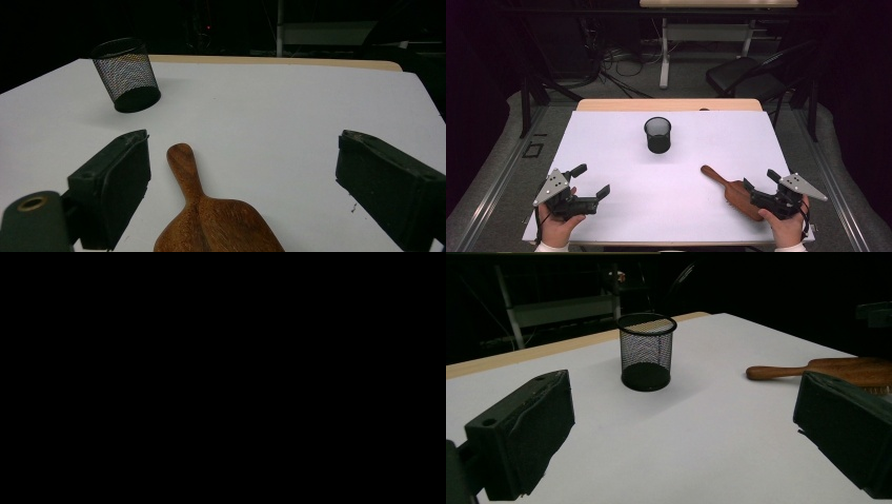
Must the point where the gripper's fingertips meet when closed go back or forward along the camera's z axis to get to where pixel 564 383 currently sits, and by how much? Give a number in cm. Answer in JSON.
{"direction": "back", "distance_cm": 2.7}

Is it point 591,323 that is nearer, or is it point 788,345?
point 788,345

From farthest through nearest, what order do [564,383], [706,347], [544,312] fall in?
[544,312]
[706,347]
[564,383]

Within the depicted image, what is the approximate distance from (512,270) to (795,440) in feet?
6.343

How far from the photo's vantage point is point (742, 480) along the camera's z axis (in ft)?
0.782

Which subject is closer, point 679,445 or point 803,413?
point 803,413

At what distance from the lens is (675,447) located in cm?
26.9

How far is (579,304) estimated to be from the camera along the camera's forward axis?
5.487 ft

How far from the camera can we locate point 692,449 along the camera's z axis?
269mm

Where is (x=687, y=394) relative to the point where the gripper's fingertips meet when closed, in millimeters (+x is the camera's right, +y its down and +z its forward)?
(19, 23, 247)

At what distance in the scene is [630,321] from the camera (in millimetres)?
363

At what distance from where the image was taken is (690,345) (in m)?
0.514

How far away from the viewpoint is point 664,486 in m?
0.227

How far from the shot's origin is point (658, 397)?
1.140 feet

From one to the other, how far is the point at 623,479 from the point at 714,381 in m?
0.228

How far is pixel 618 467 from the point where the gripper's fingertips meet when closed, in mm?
173

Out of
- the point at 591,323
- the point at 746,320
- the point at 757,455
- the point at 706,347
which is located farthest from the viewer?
the point at 591,323

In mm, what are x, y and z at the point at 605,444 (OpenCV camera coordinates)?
(-74, 78, 267)

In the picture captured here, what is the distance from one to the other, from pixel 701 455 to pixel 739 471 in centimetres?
4.3

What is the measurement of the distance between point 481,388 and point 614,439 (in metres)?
0.231

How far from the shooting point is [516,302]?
5.394 feet

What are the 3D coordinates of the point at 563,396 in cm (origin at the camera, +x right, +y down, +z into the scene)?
(-3.9, 0.7, 8.3)

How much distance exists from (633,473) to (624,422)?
0.256 ft

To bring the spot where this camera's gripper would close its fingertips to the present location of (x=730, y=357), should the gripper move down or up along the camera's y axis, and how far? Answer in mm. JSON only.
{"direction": "up", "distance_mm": 45}

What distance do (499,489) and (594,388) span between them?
0.303 metres

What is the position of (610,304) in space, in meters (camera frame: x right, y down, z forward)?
(-0.470, -0.600, 1.841)
